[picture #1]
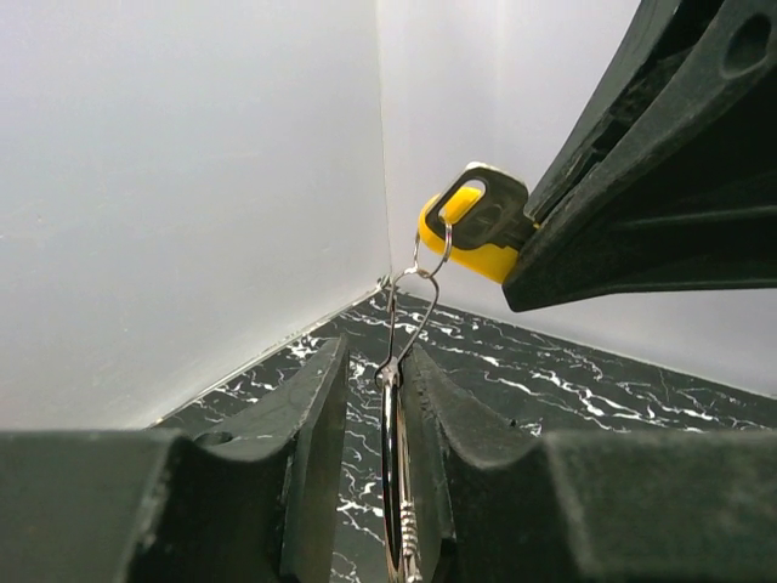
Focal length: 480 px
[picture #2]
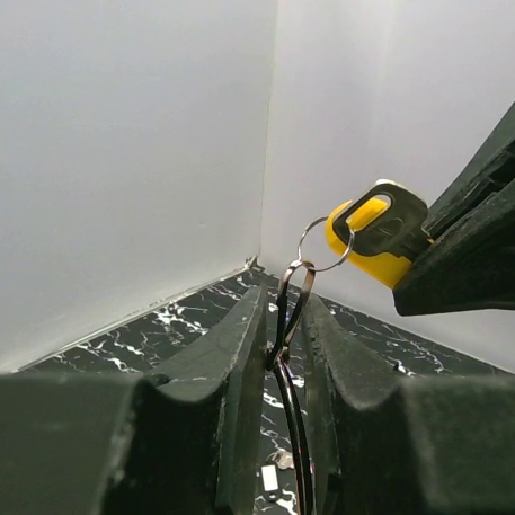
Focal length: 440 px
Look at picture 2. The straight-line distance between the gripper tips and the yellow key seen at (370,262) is 0.033 m.
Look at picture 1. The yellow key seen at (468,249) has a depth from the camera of 0.131 m.
